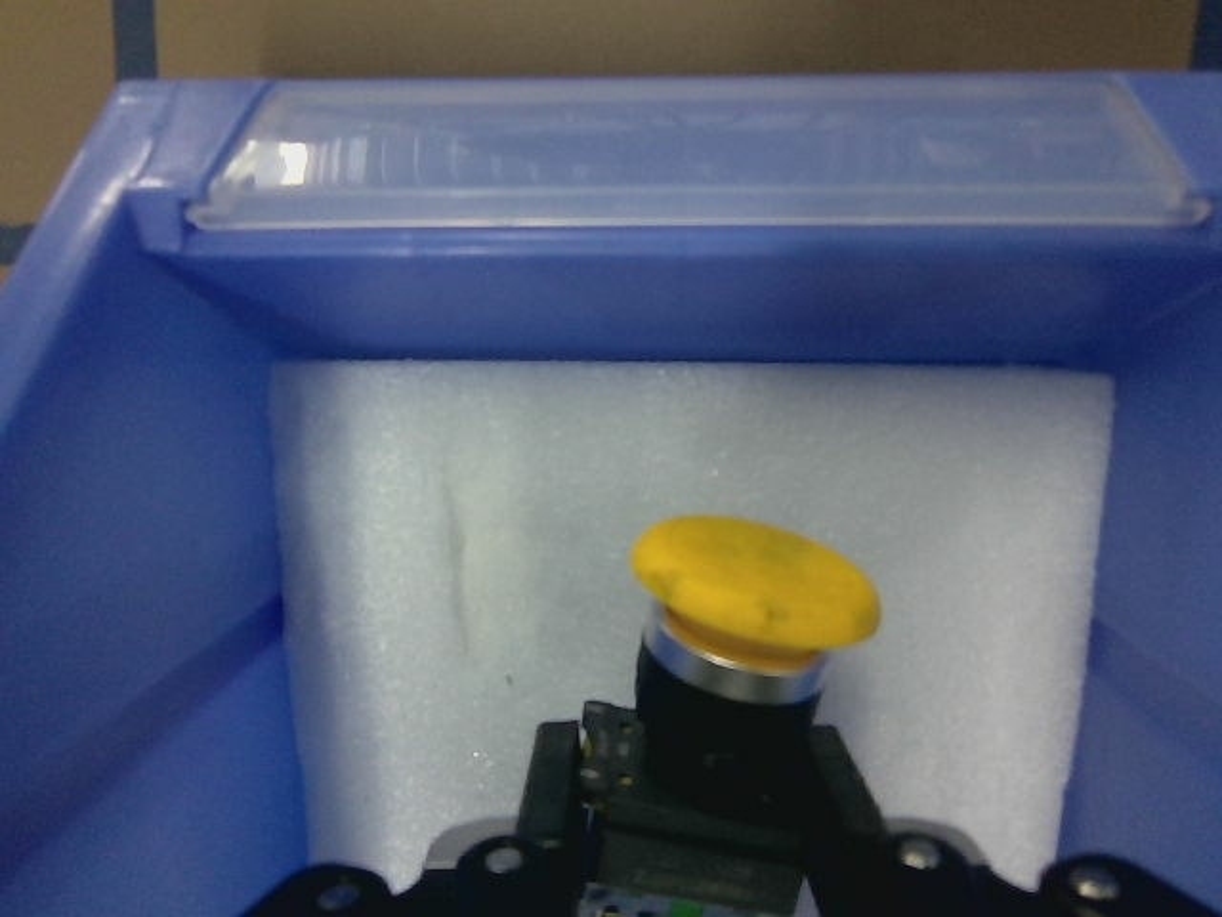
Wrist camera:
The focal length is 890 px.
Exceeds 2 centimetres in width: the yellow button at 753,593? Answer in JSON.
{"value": true}

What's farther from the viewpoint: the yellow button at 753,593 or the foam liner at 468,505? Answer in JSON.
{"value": "foam liner"}

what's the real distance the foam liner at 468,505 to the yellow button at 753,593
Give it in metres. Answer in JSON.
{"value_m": 0.075}

